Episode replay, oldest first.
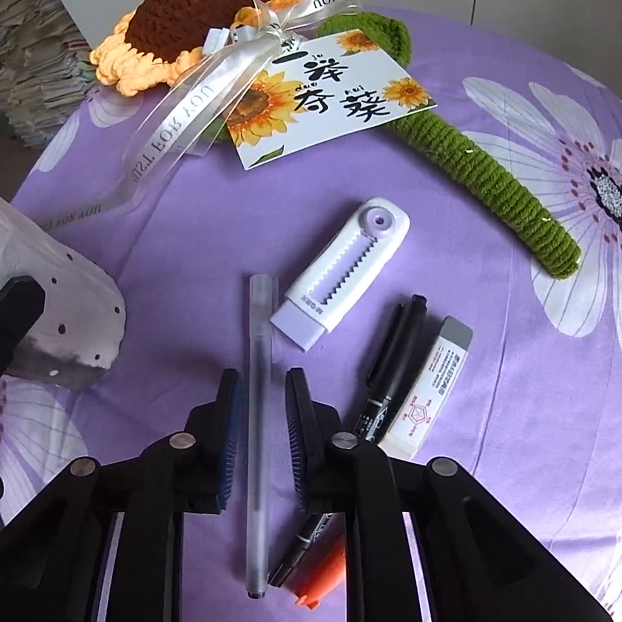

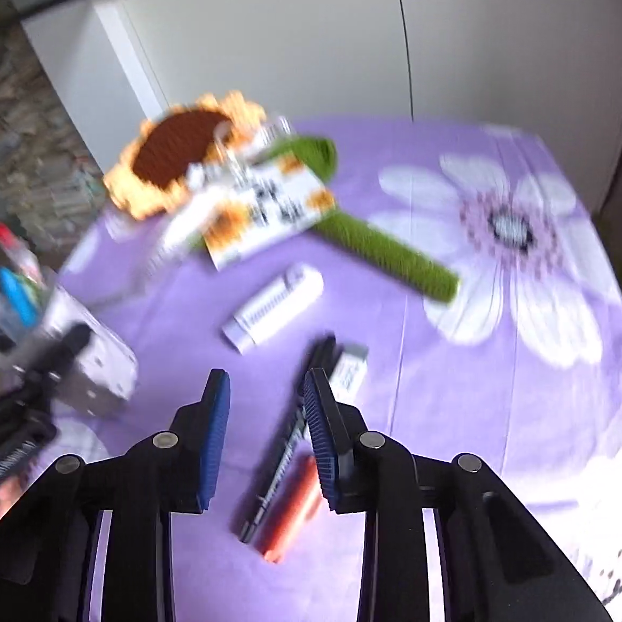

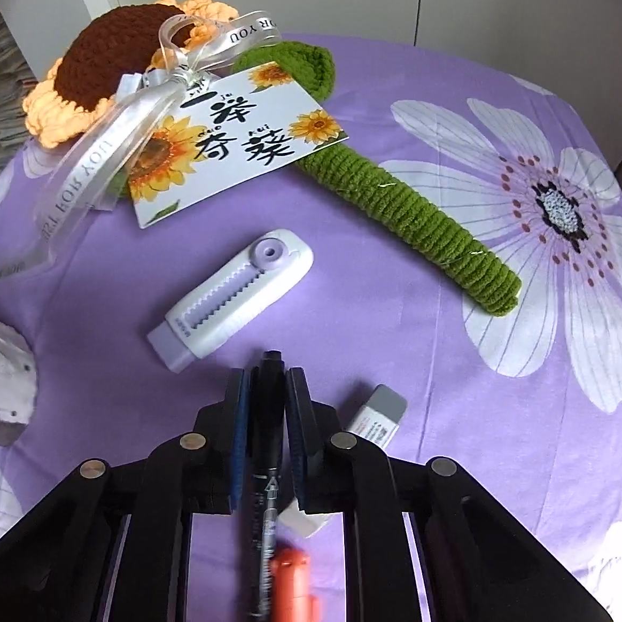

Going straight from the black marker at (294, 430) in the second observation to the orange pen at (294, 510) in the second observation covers 4.7 cm.
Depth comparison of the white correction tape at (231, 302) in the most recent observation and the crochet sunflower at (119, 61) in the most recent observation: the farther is the crochet sunflower.
